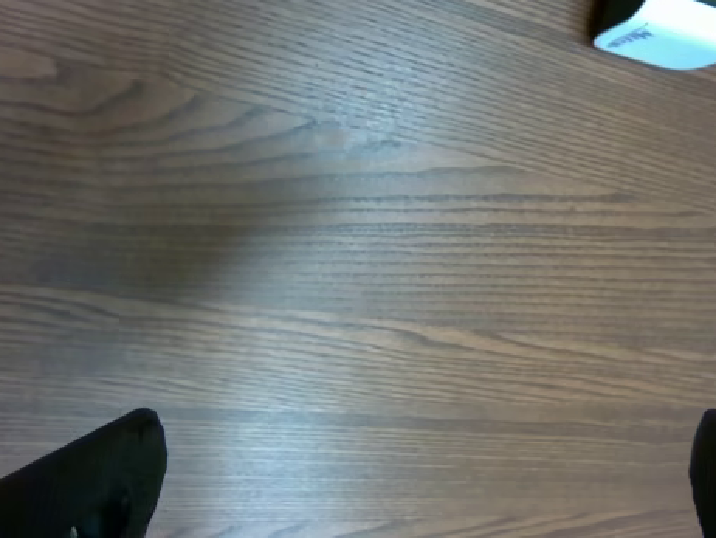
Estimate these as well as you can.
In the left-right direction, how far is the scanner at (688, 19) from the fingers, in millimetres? It's 155 mm to the right.
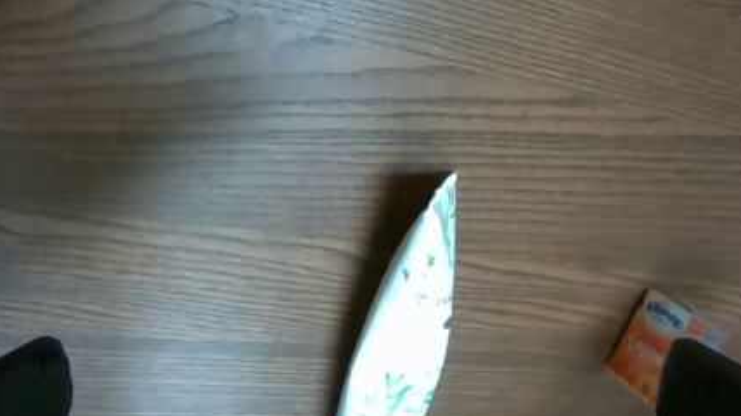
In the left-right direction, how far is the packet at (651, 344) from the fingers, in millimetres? It's 229 mm to the right.
